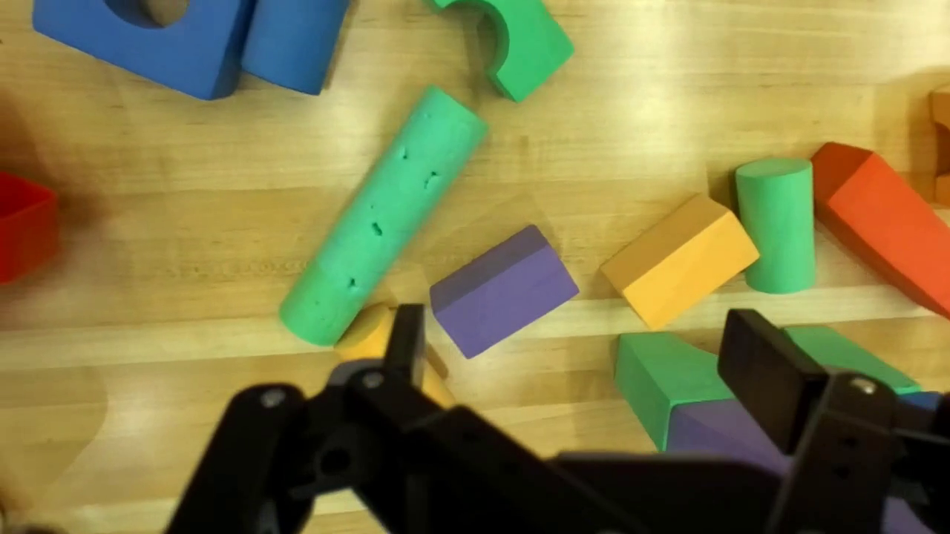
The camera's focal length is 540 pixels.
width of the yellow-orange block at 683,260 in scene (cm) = 5.0
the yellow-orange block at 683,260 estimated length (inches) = 2.9
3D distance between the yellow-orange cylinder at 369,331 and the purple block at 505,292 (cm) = 7.8
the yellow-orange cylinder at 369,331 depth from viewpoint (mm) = 303
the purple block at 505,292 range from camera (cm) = 29.5
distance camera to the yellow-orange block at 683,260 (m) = 0.301
